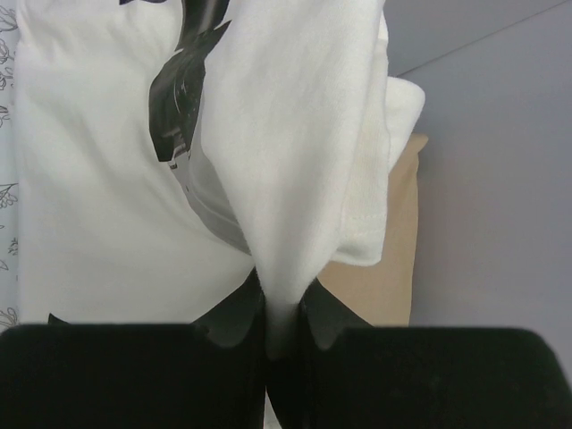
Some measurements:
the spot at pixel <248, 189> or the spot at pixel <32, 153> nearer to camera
The spot at pixel <248, 189>
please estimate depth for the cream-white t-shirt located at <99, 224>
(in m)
Roughly 0.171 meters
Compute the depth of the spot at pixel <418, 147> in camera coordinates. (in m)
Roughly 0.355 meters
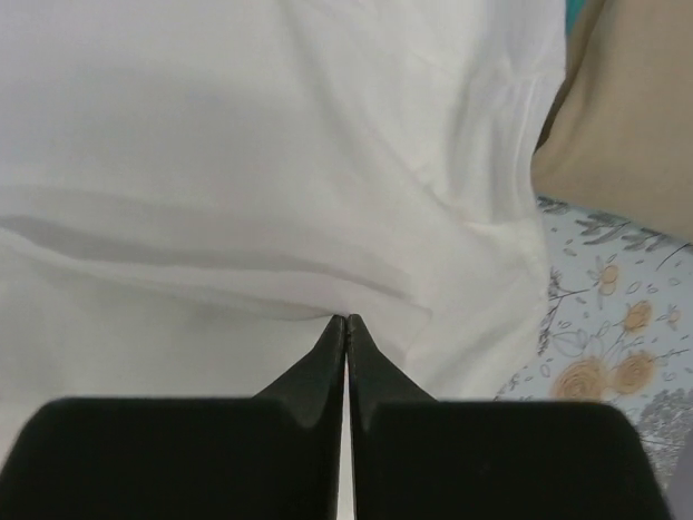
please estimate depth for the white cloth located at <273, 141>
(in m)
Roughly 0.178 meters
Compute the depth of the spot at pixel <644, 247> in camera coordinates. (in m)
Roughly 0.245 meters
